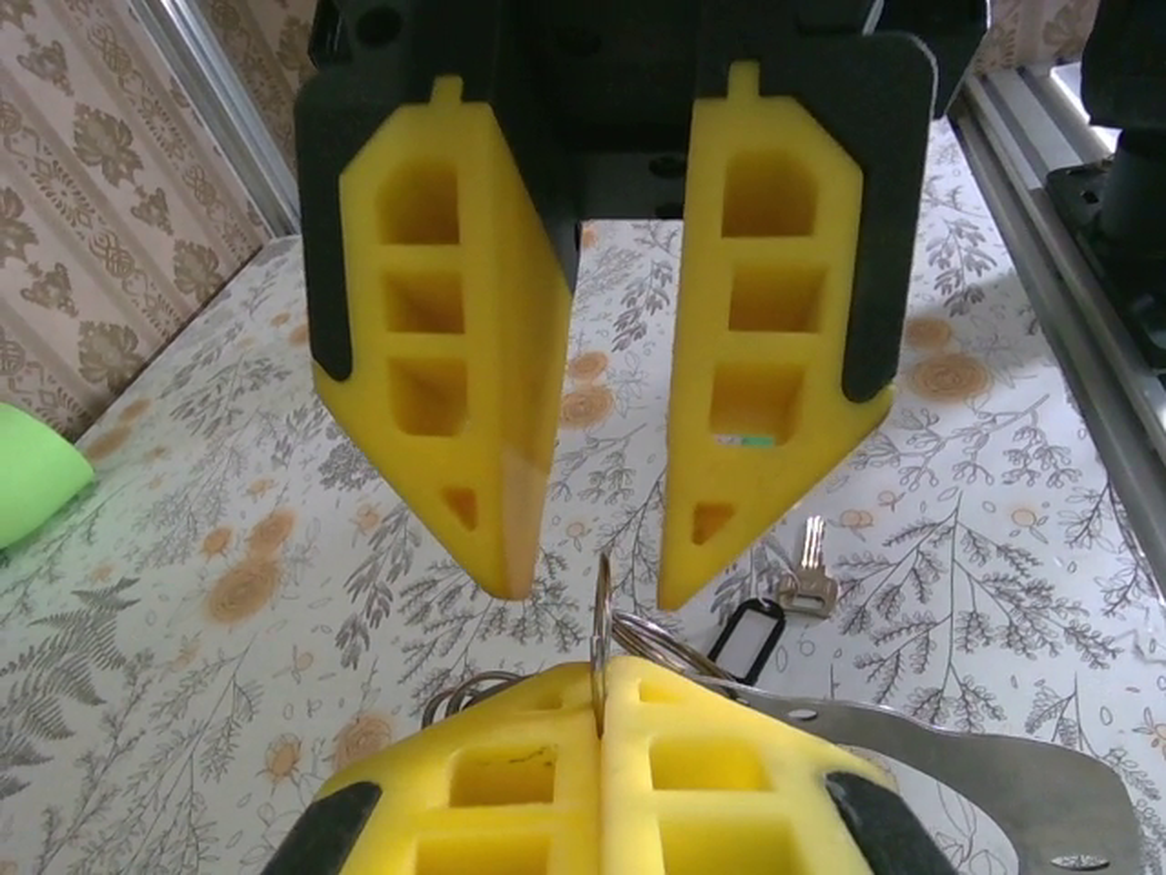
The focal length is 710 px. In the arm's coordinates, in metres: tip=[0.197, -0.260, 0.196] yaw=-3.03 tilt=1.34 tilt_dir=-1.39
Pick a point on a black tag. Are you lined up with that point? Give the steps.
Black tag: at (744, 638)
Spot straight below the gripper: below the image
Gap right in the image ≈ 0.010 m
Gap up in the image ≈ 0.122 m
Image right, in the arm's axes = (cos(yaw), sin(yaw)) = (cos(-3.03), sin(-3.03)) = (-0.994, -0.111)
Image up, in the arm's axes = (-sin(yaw), cos(yaw)) = (0.111, -0.994)
Move = gap right * image right + gap up * image up = 0.010 * (-0.994, -0.111) + 0.122 * (0.111, -0.994) = (0.004, -0.122) m
Goal = tip + move = (0.197, -0.260) + (0.004, -0.122) = (0.201, -0.382) m
Distance to move = sqrt(0.004^2 + (-0.122)^2) = 0.122 m
Lined up (within 0.02 m)? 0.122 >= 0.02, so no
